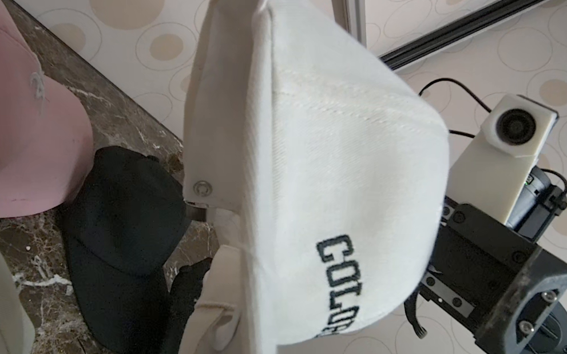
Next: the surface at (x=336, y=194) or the surface at (x=96, y=241), which is closer to the camera?
Answer:
surface at (x=336, y=194)
how far away is the surface at (x=487, y=202) from the camera in this shot
Use mm. Digits only.
Answer:
298
Let me know the depth of the surface at (x=65, y=84). Use mm. Digits only.
Answer:
476
How much distance separates the camera from the surface at (x=560, y=270) (mm)? Digits only.
Answer:
228
How much more depth does the surface at (x=156, y=6) have than the surface at (x=510, y=103) (mm)? Digits only.
Answer:
309
If you measured straight from the surface at (x=487, y=202) to the surface at (x=96, y=241) with a ruler, what would you get (mm)? Digits only.
Answer:
362
